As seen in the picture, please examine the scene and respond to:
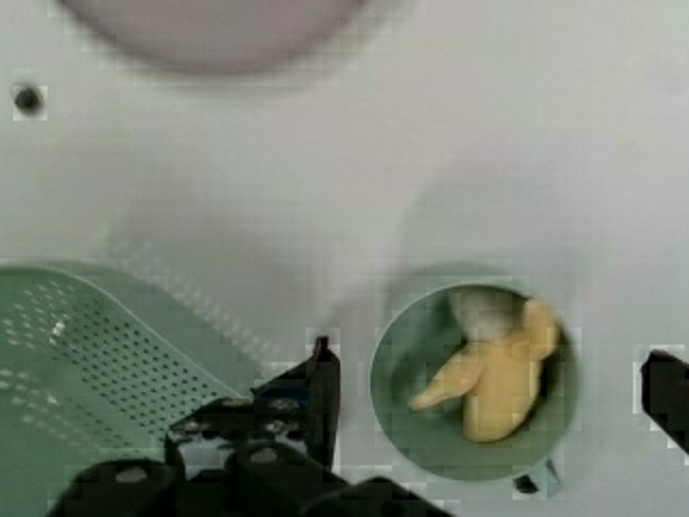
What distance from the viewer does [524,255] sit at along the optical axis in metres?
0.380

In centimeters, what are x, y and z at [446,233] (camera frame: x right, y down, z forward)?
(5.9, -1.4, 38.3)

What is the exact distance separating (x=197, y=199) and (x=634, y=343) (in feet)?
0.871

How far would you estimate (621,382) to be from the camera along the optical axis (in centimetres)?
38.3

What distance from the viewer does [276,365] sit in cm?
38.3

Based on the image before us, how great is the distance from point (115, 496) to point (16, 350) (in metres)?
0.318

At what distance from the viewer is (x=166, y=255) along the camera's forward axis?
1.268ft

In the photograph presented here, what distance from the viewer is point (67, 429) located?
0.376m

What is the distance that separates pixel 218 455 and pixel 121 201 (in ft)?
1.004

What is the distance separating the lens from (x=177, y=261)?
1.269 feet

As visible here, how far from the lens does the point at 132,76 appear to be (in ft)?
1.248

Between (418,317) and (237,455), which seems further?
(418,317)

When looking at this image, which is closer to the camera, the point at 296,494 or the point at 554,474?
the point at 296,494

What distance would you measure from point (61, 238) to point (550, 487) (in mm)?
315

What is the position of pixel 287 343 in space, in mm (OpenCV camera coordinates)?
(-33, 49, 385)

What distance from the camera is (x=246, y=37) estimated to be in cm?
37.7

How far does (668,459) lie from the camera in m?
0.388

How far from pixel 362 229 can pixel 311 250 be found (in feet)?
0.107

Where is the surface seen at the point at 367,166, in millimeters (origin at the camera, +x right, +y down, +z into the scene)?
(13, -53, 383)

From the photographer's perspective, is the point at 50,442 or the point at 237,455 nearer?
the point at 237,455

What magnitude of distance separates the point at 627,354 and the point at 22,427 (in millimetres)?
343
